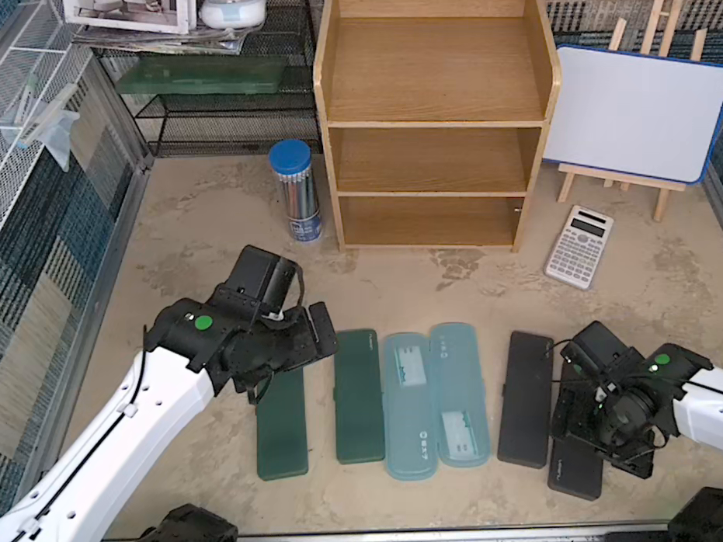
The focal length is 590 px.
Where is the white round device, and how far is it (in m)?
(225, 9), 0.875 m
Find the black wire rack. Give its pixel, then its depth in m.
(267, 95), 0.959 m
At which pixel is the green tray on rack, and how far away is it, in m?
(151, 74), 1.008 m
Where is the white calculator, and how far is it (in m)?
(577, 255), 1.042 m
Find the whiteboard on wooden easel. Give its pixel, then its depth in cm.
(651, 118), 101.1 cm
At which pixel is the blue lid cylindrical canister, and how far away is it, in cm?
(290, 160), 93.8 cm
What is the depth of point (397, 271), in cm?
104.6
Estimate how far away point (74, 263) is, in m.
1.030
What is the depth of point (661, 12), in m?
0.974
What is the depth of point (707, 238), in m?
1.098
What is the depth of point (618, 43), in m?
1.003
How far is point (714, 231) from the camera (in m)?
1.105
